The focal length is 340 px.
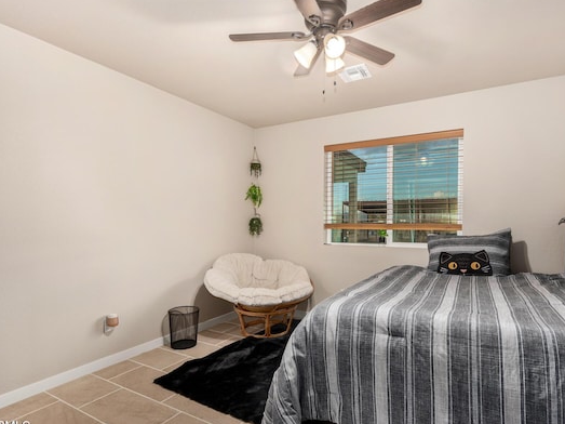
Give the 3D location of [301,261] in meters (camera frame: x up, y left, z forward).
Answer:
(-0.61, -0.25, 4.22)

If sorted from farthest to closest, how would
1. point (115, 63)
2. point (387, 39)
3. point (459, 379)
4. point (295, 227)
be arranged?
point (295, 227)
point (115, 63)
point (387, 39)
point (459, 379)

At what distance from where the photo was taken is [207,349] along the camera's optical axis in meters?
3.17

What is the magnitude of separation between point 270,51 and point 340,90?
3.23 ft

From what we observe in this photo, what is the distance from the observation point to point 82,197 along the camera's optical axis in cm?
274

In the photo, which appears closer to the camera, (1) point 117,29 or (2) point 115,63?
(1) point 117,29

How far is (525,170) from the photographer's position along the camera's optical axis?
118 inches

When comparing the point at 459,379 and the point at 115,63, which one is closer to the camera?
the point at 459,379

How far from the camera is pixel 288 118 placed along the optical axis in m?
4.18

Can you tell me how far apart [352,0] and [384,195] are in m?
2.25

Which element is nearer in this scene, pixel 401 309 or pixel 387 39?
pixel 401 309

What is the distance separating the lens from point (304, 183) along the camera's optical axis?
166 inches

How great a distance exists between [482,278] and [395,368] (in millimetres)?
1473

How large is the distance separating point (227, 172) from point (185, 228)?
92 centimetres

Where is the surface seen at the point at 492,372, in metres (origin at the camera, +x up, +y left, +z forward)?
(-0.65, -0.85, 1.33)

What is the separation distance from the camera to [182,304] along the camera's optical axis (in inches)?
141

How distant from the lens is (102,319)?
2.86 meters

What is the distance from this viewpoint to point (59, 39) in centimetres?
247

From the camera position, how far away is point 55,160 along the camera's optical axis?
102 inches

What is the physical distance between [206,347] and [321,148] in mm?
2524

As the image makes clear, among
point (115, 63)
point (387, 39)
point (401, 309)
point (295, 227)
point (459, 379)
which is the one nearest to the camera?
point (459, 379)

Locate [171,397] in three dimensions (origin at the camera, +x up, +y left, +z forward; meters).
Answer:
(-1.26, 0.75, 2.34)

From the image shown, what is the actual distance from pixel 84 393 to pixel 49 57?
2390 millimetres
